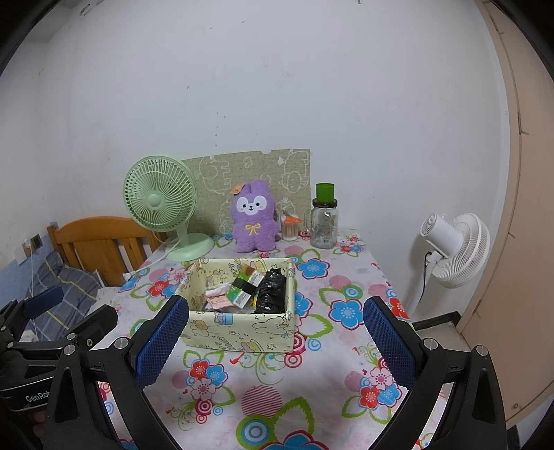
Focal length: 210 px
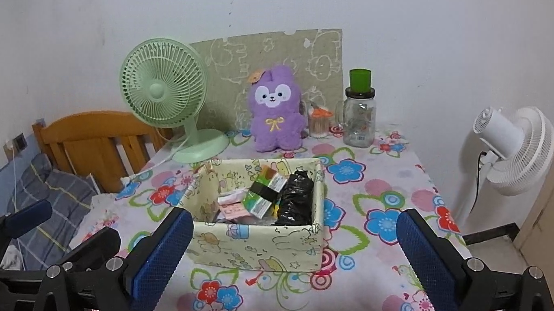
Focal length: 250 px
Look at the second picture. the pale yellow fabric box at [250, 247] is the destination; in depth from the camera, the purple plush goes closer
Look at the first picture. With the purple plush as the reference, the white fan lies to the right in the picture.
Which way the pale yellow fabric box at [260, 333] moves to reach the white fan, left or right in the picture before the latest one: right.
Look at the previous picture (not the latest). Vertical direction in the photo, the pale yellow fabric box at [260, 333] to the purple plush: up.
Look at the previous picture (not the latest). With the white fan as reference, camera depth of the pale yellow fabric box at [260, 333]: closer.
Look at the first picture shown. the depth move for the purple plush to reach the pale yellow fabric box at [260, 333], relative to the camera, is closer
